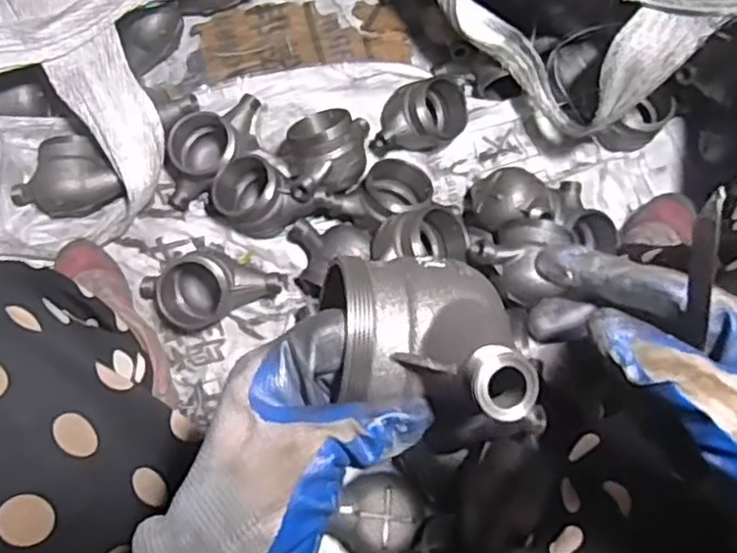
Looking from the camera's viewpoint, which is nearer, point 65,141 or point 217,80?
point 65,141

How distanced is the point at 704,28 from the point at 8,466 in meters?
0.701

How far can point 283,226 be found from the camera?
0.811m

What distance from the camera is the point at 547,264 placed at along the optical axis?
1.119 ft

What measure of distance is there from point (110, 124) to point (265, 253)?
235 millimetres

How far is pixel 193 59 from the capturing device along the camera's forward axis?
922 millimetres

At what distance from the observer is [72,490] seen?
0.384 m

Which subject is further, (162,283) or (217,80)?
(217,80)

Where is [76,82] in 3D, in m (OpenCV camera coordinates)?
(-0.336, -0.222, 0.769)

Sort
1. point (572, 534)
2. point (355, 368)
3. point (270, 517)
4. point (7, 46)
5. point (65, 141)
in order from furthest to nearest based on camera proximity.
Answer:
point (65, 141), point (7, 46), point (572, 534), point (355, 368), point (270, 517)

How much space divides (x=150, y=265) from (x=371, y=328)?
1.947 ft

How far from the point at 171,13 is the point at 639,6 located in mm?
564

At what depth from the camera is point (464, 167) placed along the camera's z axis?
0.904 metres

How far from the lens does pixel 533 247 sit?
722 mm

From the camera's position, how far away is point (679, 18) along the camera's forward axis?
2.324 ft

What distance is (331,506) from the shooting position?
28.6cm

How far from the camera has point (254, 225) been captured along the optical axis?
31.68 inches

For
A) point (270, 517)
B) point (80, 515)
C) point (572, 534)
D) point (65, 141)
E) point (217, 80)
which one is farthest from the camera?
point (217, 80)

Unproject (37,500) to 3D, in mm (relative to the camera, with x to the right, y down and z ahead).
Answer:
(-170, 114, 368)

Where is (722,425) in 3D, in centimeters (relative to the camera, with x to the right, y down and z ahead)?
(13.2, 5.4, 28.3)

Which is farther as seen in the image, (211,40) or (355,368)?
(211,40)

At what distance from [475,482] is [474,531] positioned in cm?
4.2

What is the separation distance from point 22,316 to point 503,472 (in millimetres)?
458
